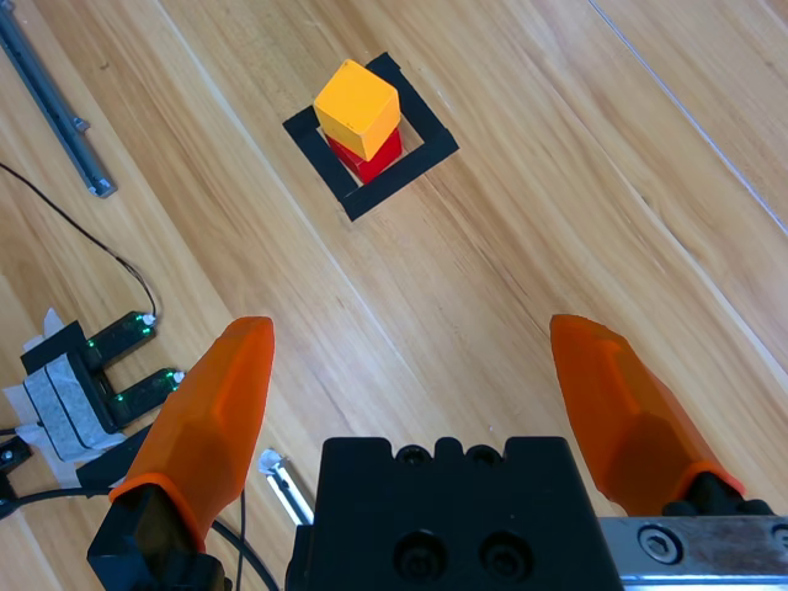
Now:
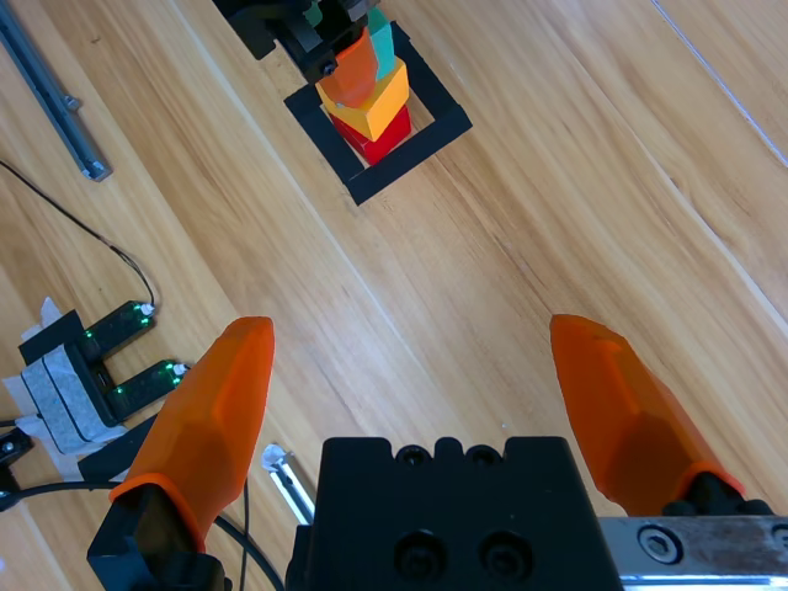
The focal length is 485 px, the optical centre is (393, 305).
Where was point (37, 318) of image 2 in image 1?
[40, 329]
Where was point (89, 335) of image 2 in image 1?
[91, 344]
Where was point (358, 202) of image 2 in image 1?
[353, 218]
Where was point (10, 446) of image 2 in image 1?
[9, 454]
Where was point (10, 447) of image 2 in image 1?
[9, 456]
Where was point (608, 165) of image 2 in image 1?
[585, 184]
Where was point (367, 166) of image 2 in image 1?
[361, 185]
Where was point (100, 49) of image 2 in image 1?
[108, 75]
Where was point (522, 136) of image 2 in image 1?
[505, 157]
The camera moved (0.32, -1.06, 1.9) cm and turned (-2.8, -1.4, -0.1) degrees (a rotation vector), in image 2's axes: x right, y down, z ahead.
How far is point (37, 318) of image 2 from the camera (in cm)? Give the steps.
In image 1: (40, 329)
Lens distortion: small
Without the rotation = (40, 329) rotated by (2.8, 1.4, 0.1) degrees = (58, 304)
Disparity in x = 58 - 37 = 21 px
Pixels from centre = 58 - 393 = -335 px
Depth = (focal length * move right - pixels from centre * move ahead) / disparity = (485 * 0.32 - (-335) * 1.9) / 21 = (155.2 - (-636.5)) / 21 = 791.7 / 21 = 37.7 cm
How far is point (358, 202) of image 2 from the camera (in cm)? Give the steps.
In image 1: (353, 218)
Lens distortion: small
Without the rotation = (353, 218) rotated by (2.8, 1.4, 0.1) degrees = (365, 193)
Disparity in y = 193 - 202 = -9 px, too small to triangulate
Estimated depth ≈ 35.6 cm
